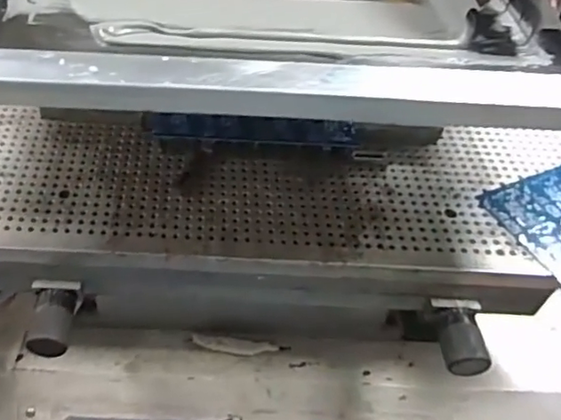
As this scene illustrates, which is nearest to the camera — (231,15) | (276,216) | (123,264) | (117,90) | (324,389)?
(117,90)

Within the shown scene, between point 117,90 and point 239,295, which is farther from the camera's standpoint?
point 239,295

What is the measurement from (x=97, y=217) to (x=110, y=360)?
0.193 m

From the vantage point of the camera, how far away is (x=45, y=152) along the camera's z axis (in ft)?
1.709

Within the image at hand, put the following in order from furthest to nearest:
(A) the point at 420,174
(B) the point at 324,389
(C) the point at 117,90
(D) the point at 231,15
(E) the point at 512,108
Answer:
(B) the point at 324,389 → (A) the point at 420,174 → (D) the point at 231,15 → (E) the point at 512,108 → (C) the point at 117,90

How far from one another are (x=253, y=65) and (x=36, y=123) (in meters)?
0.311

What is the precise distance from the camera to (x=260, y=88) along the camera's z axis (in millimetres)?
325

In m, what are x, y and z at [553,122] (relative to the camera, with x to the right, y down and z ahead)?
(0.154, -0.053, 0.361)

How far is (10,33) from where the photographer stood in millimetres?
356

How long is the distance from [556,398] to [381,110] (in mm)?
463

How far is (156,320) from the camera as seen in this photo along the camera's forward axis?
0.613 meters

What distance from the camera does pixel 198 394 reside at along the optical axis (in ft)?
2.008

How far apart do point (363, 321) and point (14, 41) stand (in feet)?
1.478

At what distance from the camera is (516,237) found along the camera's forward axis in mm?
541

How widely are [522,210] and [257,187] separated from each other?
0.236m

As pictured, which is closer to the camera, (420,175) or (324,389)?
(420,175)

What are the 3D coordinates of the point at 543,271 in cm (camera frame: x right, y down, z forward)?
(21.1, 4.7, 52.7)

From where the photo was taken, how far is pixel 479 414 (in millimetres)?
662

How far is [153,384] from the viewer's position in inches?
23.65

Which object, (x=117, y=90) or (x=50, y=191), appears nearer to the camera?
(x=117, y=90)

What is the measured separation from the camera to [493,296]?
0.538m

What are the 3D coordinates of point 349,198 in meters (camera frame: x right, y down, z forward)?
(0.059, -0.013, 0.542)

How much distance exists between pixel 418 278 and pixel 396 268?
0.073ft
